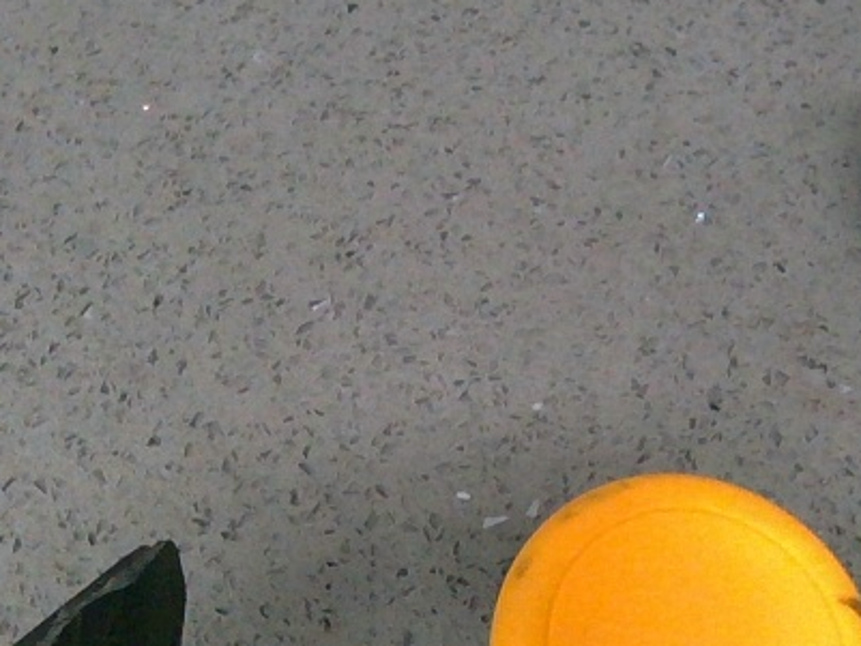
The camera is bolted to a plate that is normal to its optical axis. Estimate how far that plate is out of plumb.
58 degrees
